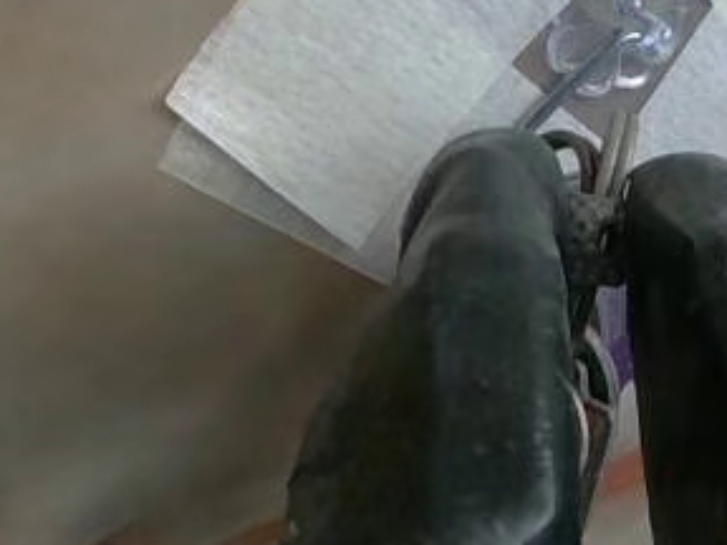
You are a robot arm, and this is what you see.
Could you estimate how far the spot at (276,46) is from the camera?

11.2 cm.

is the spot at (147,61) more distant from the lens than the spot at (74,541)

No.

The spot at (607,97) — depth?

13.6 cm.

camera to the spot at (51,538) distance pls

13.9 cm.

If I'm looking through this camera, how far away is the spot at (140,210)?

11.6 cm.

